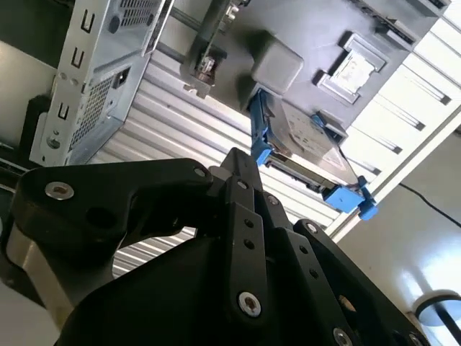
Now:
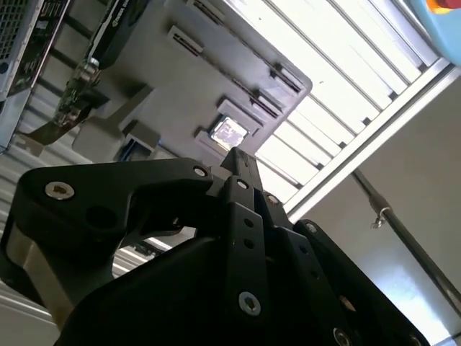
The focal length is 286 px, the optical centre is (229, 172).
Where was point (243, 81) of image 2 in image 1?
[371, 11]
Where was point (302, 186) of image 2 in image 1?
[424, 126]
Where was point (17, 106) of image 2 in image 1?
[135, 76]
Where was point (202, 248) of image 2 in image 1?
on the gripper
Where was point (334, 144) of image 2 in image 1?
out of view
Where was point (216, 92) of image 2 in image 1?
[340, 28]
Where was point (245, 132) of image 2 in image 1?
[372, 68]
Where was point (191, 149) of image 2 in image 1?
[311, 97]
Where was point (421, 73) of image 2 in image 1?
out of view
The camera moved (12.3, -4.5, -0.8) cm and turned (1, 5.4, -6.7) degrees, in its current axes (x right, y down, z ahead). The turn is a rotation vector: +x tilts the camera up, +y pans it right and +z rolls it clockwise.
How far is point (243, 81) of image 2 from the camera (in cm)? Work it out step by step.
Same point in image 1: (371, 11)
Lens distortion: small
Corrected for the turn = (371, 11) rotated by (-1, -5.4, 6.7) degrees = (354, 39)
Shift in x = 354 - 243 = 111 px
Pixels from centre = 354 - 229 = 125 px
Depth = (focal length * move right - pixels from centre * move ahead) / shift = (286 * 12.3 - 125 * (-0.8)) / 111 = (3517.8 - (-100)) / 111 = 3617.8 / 111 = 32.6 cm
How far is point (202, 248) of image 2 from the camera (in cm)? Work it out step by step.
Same point in image 1: it moves with the camera, so can't triangulate
Estimated depth ≈ 8.3 cm
